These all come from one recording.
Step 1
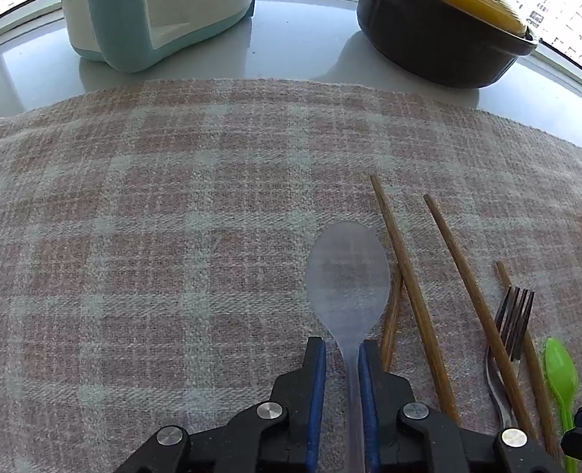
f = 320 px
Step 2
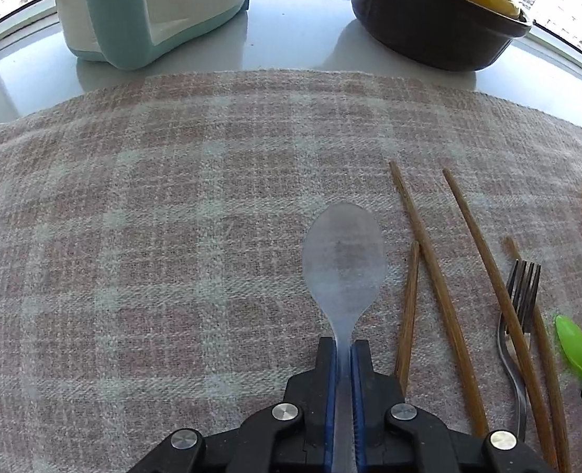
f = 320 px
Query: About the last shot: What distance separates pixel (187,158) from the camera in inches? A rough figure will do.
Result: Roughly 6 inches
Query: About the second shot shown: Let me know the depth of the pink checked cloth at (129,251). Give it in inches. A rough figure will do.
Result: Roughly 5 inches
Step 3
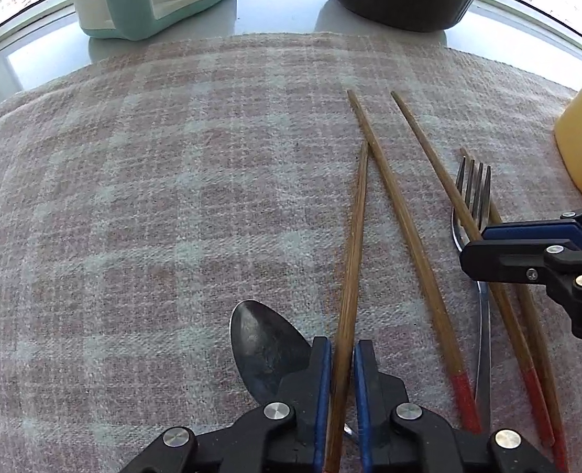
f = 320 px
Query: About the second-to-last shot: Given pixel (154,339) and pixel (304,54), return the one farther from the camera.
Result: Pixel (304,54)
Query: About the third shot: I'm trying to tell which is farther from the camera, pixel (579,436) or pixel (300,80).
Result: Pixel (300,80)
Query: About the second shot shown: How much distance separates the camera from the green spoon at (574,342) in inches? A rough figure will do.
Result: Roughly 5 inches
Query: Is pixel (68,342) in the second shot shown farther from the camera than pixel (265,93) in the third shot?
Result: No
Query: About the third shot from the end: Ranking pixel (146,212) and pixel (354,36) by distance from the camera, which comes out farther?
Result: Pixel (354,36)
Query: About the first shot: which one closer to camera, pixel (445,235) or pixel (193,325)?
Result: Pixel (193,325)
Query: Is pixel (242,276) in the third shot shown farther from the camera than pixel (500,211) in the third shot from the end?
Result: No
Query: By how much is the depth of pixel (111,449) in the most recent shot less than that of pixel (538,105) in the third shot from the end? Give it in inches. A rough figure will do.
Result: 7 inches
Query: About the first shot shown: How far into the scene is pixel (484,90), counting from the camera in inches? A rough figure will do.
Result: Roughly 10 inches
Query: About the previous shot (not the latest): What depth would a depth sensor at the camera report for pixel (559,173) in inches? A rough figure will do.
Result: Roughly 8 inches
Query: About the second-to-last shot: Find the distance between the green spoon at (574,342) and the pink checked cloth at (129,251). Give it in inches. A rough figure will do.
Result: Roughly 9 inches
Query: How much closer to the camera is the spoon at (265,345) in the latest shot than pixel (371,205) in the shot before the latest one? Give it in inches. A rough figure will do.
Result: 2 inches
